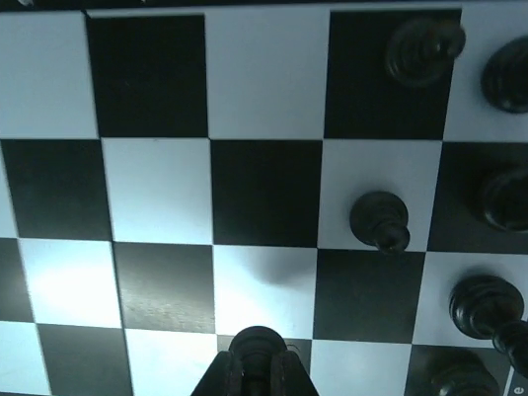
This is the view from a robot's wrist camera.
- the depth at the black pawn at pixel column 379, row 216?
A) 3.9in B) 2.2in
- A)
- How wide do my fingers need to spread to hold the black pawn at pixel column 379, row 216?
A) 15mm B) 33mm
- A)
